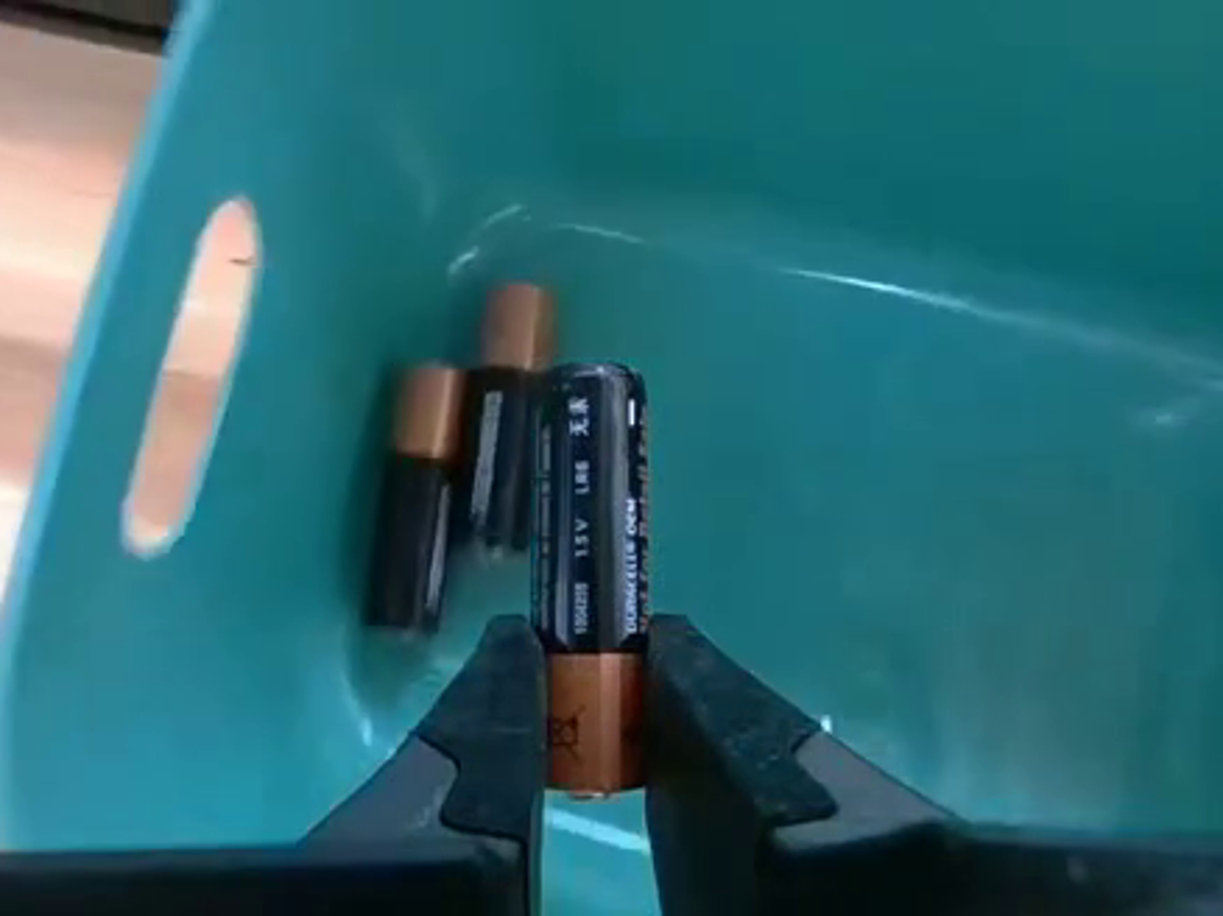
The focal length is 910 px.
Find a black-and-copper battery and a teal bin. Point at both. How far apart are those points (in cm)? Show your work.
Black-and-copper battery: pixel (587, 599), depth ~ 10.1 cm
Teal bin: pixel (961, 238), depth ~ 16.0 cm
Offset across the image ~ 9.2 cm
Depth offset = 16.0 - 10.1 = 5.9 cm
Straight-line distance = sqrt(offset across the image**2 + depth offset**2) = sqrt(9.2**2 + 5.9**2) = 10.9 cm
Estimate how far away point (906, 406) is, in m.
0.17
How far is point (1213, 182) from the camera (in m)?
0.13
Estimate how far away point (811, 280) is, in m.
0.17
